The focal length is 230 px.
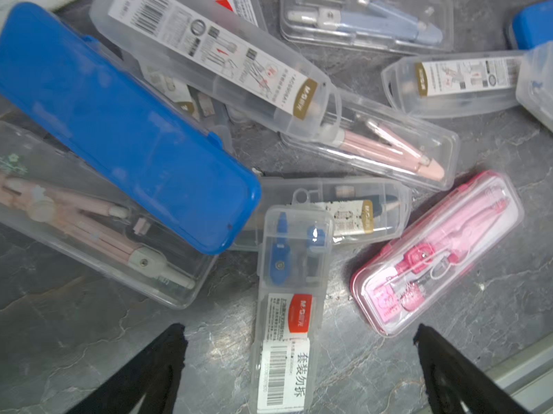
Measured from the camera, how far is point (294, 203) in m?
0.154

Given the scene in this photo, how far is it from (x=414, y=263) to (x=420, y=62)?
0.140m

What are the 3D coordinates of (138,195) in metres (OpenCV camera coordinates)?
(-0.069, -0.006, 0.126)

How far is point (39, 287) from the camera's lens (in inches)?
6.05

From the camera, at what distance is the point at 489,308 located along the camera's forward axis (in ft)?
0.598

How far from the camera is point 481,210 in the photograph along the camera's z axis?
0.164 m

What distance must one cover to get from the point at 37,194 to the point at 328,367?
20.7cm

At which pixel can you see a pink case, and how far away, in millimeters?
(437,251), 161 millimeters

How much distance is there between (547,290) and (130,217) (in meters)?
0.344

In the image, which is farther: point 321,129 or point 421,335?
point 321,129

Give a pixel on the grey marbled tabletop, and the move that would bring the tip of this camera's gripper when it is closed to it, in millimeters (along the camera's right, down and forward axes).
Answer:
(71,341), offset (-133, 26, 60)

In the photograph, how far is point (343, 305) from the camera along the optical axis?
0.560ft

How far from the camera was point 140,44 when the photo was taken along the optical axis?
5.02 inches

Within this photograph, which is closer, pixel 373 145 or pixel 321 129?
pixel 321 129

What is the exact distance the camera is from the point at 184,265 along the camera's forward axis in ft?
0.494

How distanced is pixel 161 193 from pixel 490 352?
0.917 feet

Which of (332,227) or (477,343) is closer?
(332,227)

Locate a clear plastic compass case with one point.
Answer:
(292, 286)

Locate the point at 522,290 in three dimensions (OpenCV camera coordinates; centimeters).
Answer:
(22.1, 7.0, 18.5)

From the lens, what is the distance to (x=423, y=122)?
0.172m
